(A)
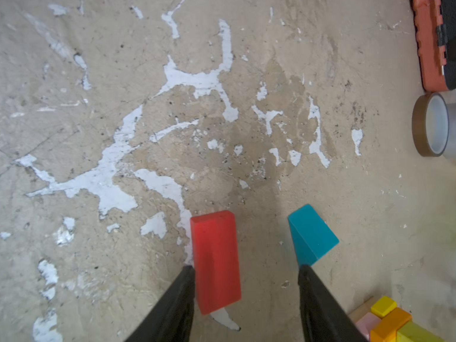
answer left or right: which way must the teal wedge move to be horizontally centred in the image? Left.
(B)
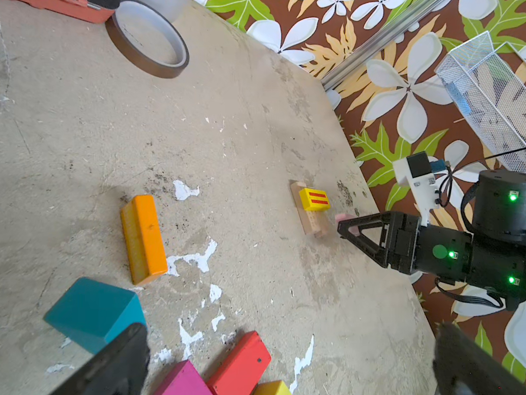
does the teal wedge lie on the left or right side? Left.
